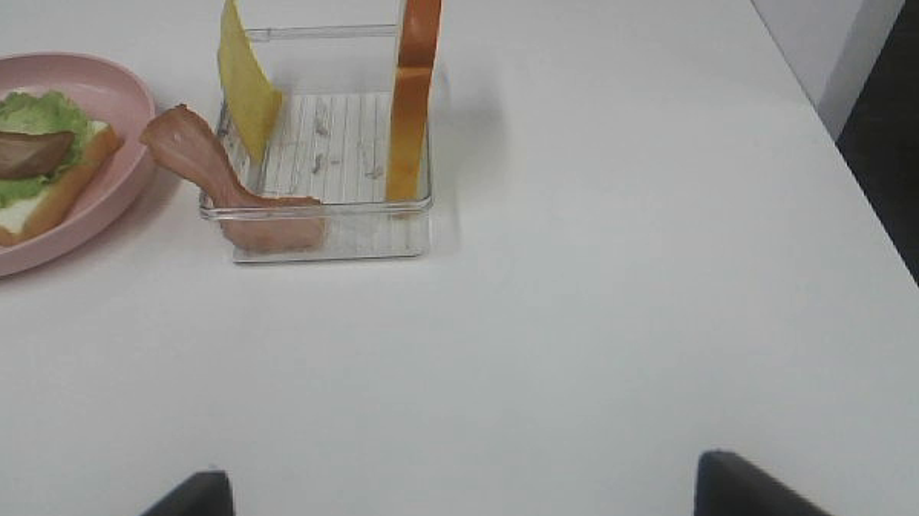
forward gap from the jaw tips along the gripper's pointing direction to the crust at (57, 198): 375 mm
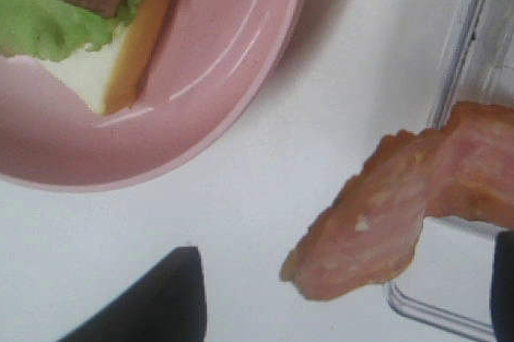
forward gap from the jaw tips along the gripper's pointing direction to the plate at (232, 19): 94 mm
